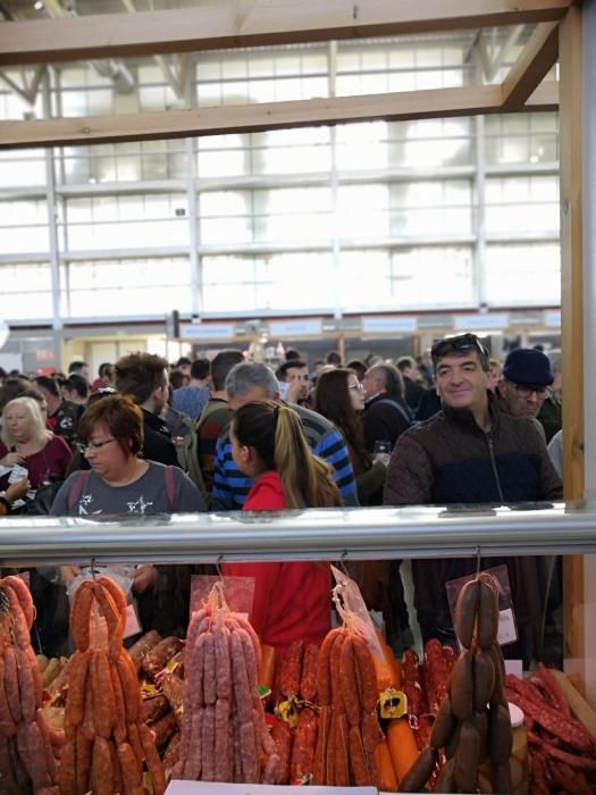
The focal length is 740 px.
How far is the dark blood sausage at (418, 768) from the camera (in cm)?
129.2
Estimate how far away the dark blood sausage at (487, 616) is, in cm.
120.2
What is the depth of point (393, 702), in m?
1.464
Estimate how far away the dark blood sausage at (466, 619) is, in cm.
120.9
